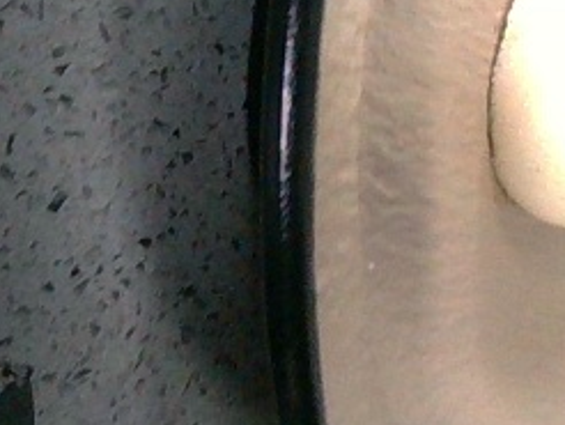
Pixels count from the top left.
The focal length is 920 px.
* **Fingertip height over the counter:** 5 centimetres.
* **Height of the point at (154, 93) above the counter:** 0 centimetres.
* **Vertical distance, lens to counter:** 10 centimetres.
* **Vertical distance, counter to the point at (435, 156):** 2 centimetres.
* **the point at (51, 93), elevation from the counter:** 0 centimetres.
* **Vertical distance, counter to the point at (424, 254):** 2 centimetres.
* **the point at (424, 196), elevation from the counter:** 2 centimetres.
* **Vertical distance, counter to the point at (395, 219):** 2 centimetres.
